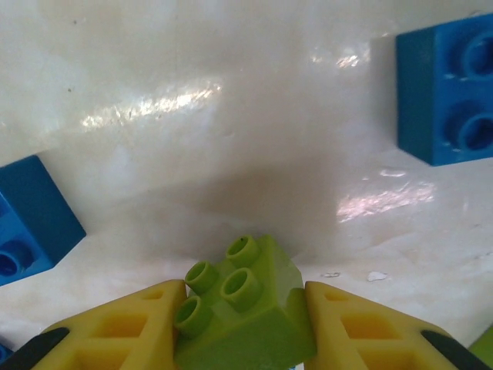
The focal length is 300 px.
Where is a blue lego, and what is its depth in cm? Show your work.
Location: (444, 59)
Edges: (444, 24), (446, 163)
Apparent size = sqrt((446 - 444)^2 + (163 - 24)^2) = 139 px
Actual size ≈ 3.1 cm
Depth = focal length * actual size / apparent size = 300 * 3.1 / 139 = 6.7 cm
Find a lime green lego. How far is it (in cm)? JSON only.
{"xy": [243, 319], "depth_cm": 7.6}
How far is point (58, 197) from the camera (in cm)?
9.8
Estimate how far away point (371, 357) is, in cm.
5.8
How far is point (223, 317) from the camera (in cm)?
7.9
